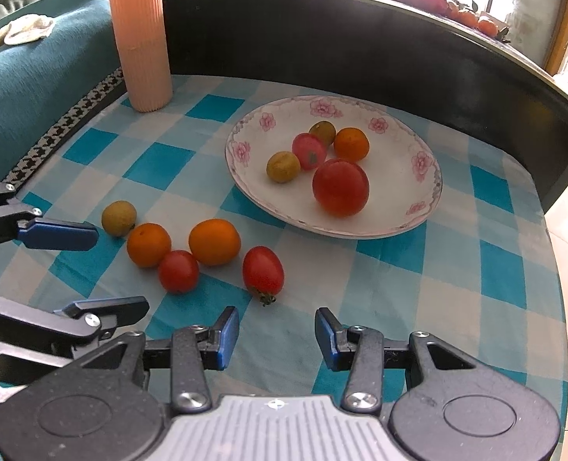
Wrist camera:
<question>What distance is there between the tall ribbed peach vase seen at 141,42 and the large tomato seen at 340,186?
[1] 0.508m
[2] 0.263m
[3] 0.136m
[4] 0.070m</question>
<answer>2</answer>
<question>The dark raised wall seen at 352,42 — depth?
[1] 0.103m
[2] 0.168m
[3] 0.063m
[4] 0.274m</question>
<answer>4</answer>
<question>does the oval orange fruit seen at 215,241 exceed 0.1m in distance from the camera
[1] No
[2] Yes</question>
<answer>2</answer>
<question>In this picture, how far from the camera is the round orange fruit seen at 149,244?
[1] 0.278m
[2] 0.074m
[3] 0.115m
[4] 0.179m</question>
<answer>4</answer>
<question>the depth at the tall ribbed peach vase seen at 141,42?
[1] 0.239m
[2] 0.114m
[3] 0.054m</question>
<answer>1</answer>
